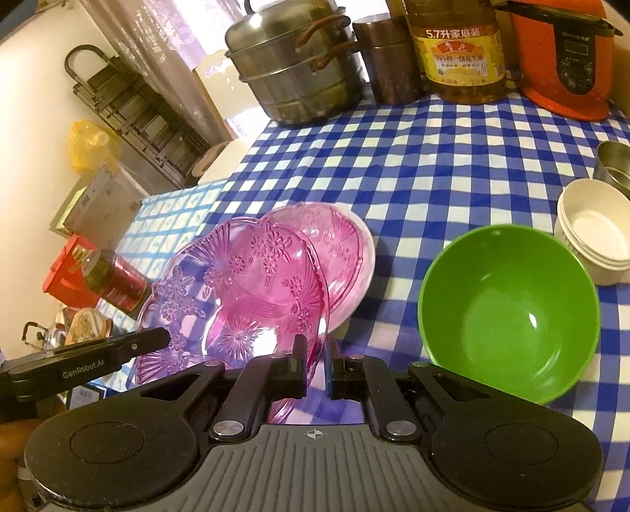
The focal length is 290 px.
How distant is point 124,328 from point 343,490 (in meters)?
1.163

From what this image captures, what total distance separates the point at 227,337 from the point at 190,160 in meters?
2.351

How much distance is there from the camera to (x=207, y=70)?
4.052ft

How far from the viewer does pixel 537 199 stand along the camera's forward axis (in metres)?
0.289

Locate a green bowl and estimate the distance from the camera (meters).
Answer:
(508, 311), 0.225 meters

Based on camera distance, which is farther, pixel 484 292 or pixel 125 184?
pixel 125 184

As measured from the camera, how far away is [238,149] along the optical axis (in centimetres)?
148.3

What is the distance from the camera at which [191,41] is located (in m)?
1.290

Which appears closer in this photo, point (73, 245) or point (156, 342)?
point (156, 342)

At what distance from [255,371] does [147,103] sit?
2.490 meters

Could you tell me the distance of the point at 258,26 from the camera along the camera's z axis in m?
0.419

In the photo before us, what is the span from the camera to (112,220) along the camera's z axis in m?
1.346

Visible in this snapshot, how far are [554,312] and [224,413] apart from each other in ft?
0.859

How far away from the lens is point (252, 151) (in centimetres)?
62.3

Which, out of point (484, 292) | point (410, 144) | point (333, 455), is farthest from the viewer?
point (410, 144)

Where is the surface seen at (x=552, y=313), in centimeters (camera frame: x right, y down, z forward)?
(20.7, 3.5, 19.1)

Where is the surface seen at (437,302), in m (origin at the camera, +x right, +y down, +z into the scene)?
(0.099, 0.024, 0.219)

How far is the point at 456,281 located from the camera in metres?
0.230
